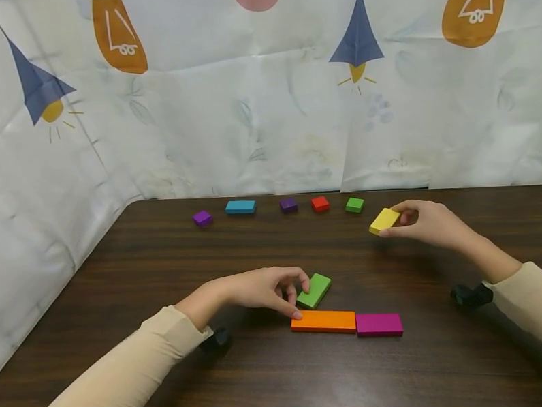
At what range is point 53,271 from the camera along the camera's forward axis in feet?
1.778

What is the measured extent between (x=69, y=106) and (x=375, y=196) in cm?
61.7

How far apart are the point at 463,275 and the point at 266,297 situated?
316 mm

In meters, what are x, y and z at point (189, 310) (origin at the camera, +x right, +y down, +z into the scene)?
(-0.096, 0.140, 0.377)

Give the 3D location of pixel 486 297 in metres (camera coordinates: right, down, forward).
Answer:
(0.286, 0.139, 0.401)

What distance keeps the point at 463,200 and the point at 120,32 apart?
2.279ft

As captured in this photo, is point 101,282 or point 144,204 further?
point 144,204

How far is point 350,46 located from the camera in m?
0.473

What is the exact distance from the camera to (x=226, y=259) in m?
0.585

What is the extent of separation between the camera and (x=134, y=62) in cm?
54.4

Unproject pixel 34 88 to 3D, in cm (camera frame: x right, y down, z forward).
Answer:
(-36.3, -19.7, 51.0)

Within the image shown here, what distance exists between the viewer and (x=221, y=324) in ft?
1.499

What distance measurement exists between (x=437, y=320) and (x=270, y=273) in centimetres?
24.1

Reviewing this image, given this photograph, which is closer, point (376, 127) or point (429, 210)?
point (429, 210)

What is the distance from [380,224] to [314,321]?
7.92 inches

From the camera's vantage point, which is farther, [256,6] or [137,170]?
[137,170]

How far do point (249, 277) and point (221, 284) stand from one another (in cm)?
3.7

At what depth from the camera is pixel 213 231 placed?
650 mm

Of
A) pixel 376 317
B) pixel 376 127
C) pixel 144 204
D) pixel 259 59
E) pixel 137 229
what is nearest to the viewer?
pixel 376 317

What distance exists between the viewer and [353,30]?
45.8cm

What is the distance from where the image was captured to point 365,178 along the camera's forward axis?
0.682m

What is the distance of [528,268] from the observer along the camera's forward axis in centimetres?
35.9

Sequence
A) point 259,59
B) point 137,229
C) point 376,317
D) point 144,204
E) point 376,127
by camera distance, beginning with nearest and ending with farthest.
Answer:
point 376,317
point 259,59
point 376,127
point 137,229
point 144,204
